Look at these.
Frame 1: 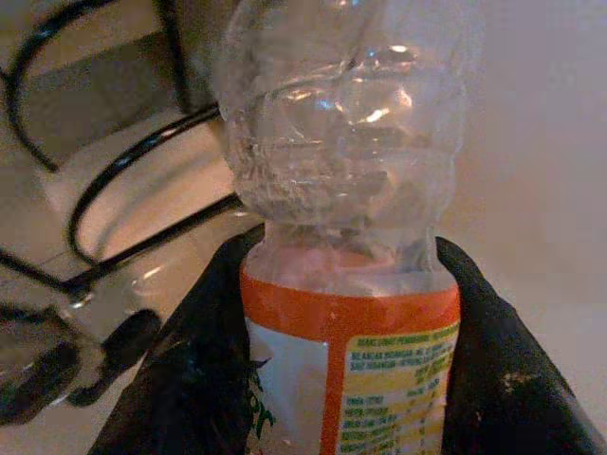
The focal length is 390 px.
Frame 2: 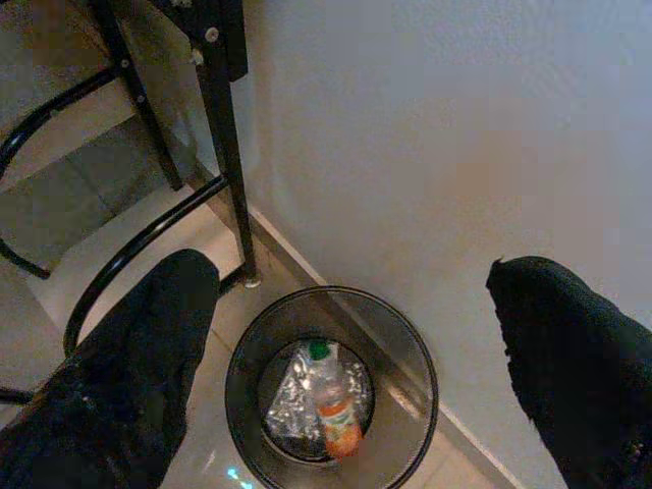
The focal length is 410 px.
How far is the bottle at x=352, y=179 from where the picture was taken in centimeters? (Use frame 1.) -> 6.6 centimetres
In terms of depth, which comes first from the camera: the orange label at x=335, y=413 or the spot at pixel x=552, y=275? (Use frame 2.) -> the spot at pixel x=552, y=275
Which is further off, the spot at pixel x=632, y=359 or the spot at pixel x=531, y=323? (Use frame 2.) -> the spot at pixel x=531, y=323
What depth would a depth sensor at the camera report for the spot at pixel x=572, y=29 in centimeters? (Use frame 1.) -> 20.6 centimetres
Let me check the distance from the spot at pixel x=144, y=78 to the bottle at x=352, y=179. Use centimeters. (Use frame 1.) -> 87.9 centimetres
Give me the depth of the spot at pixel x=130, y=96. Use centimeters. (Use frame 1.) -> 80.9 centimetres
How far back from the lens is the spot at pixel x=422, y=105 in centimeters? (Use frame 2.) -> 28.6 centimetres
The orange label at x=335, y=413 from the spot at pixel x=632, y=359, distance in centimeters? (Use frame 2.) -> 64.3 centimetres
